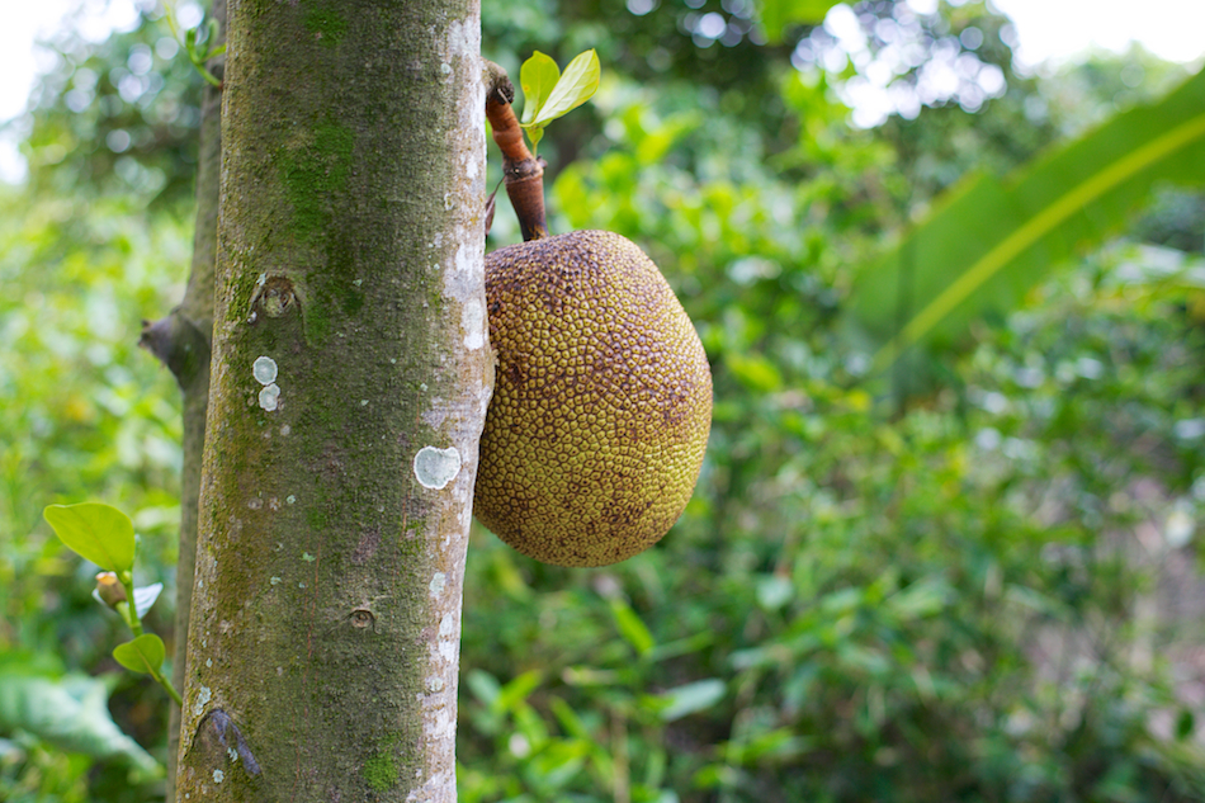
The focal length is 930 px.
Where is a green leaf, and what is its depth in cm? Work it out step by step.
Position in the image: (95, 533)
Endpoints: (47, 506), (133, 554)
Span in the image = sqrt((133 - 47)**2 + (554 - 506)**2) = 98 px
Actual span ~ 7.1 cm
Depth = focal length * actual span / span in the image = 930 * 7.1 / 98 = 67.4 cm
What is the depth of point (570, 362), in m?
0.76
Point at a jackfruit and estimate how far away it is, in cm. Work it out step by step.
Position in the image: (587, 401)
Endpoints: (587, 231), (590, 563)
Span in the image = sqrt((590 - 587)**2 + (563 - 231)**2) = 332 px
Actual span ~ 27.5 cm
Depth = focal length * actual span / span in the image = 930 * 27.5 / 332 = 77.0 cm
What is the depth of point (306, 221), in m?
0.60
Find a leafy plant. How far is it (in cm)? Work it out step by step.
Position in the image: (116, 581)
Endpoints: (80, 502), (176, 703)
Span in the image = sqrt((176 - 80)**2 + (703 - 502)**2) = 223 px
Actual span ~ 16.2 cm
Depth = focal length * actual span / span in the image = 930 * 16.2 / 223 = 67.6 cm
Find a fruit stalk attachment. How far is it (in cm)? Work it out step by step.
Position in the image: (515, 155)
Endpoints: (490, 61), (538, 239)
Span in the image = sqrt((538 - 490)**2 + (239 - 61)**2) = 184 px
Actual span ~ 15.7 cm
Depth = focal length * actual span / span in the image = 930 * 15.7 / 184 = 79.4 cm
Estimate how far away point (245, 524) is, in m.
0.61
